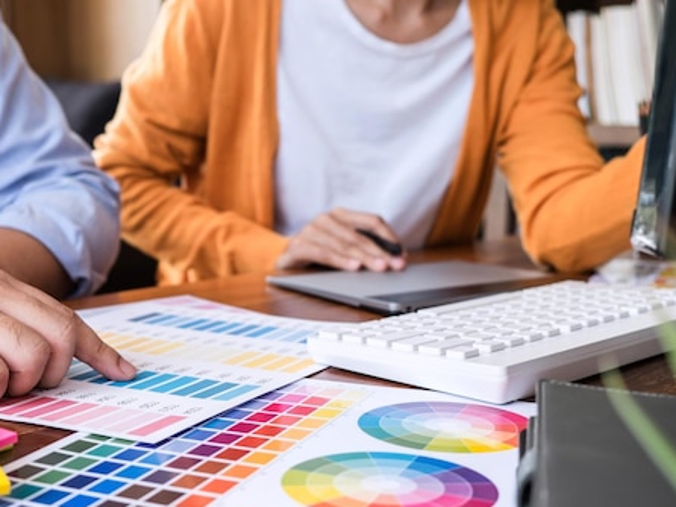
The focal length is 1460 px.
In this image, the depth of the color sample card @ 169,369 is roughly 0.718 meters.
From the viewpoint of this photo, the graphics tablet @ 413,284 is 0.963 meters away.
Measured in 3D, the distance from the graphics tablet @ 413,284 to the color sample card @ 169,369 is 0.293 meters.
